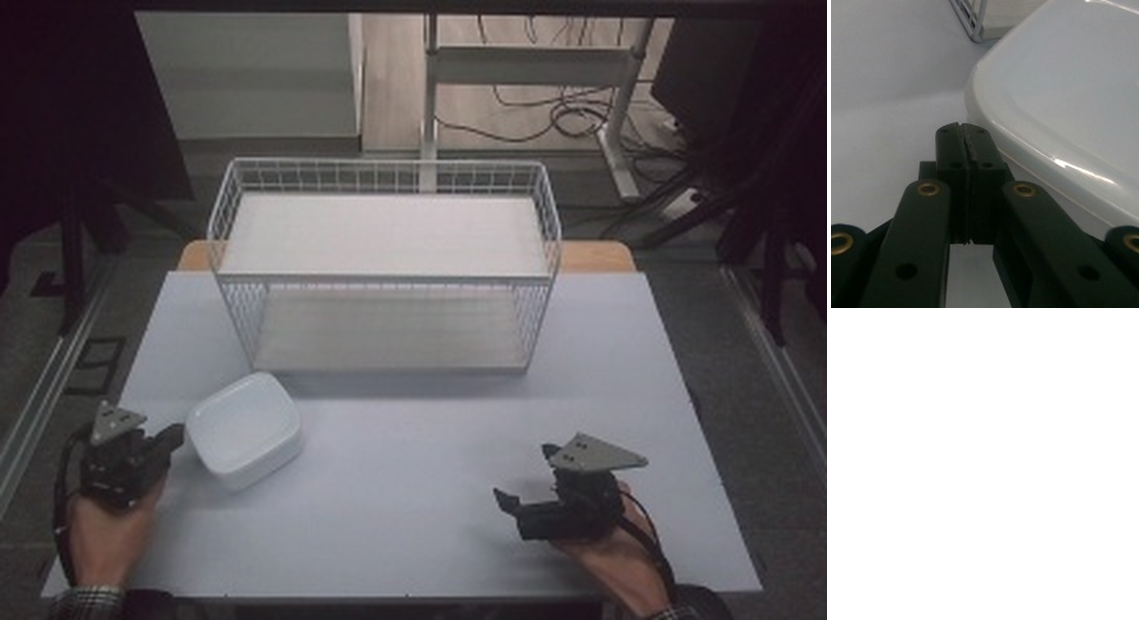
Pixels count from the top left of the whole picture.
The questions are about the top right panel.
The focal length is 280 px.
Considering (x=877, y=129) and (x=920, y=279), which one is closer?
(x=920, y=279)

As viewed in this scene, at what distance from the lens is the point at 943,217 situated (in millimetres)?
67

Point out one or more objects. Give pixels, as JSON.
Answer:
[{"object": "container", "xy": [1111, 104]}]

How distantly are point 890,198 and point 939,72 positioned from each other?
0.323 ft

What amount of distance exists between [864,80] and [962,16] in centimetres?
10.5

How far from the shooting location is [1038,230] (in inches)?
2.56

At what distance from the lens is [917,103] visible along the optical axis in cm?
17.5

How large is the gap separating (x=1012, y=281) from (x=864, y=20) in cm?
22.0

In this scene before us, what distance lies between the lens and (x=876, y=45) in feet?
0.642

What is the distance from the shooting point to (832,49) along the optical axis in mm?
185

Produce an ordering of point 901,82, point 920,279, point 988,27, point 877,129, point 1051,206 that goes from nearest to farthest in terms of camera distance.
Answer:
point 920,279, point 1051,206, point 877,129, point 901,82, point 988,27

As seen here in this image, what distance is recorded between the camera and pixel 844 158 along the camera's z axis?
14.4cm

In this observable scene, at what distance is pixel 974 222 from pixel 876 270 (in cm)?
4.1

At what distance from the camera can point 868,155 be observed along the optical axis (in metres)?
0.148

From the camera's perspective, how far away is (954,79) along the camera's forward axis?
19.3 centimetres

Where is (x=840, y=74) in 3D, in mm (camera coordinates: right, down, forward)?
(-97, -54, 175)

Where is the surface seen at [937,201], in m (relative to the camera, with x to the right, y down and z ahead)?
(-0.013, 0.012, 0.073)

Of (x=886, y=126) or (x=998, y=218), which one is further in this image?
(x=886, y=126)
